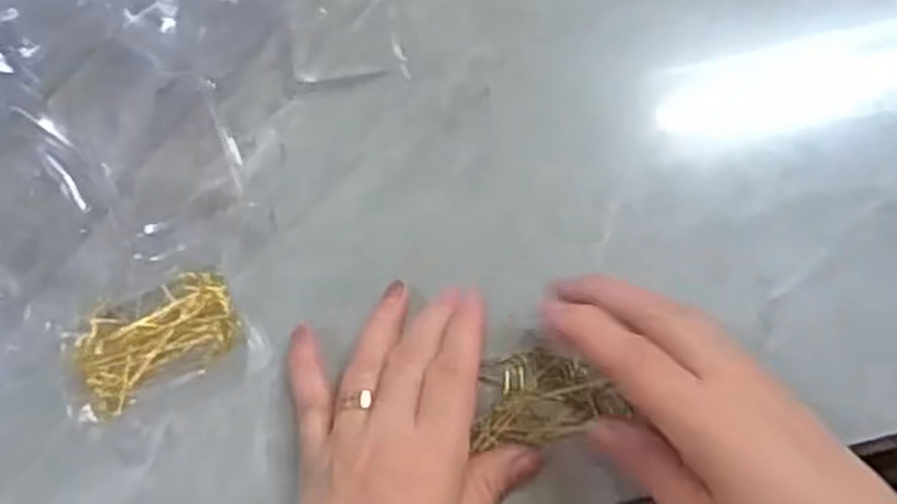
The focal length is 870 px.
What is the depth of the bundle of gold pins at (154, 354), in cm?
38.1
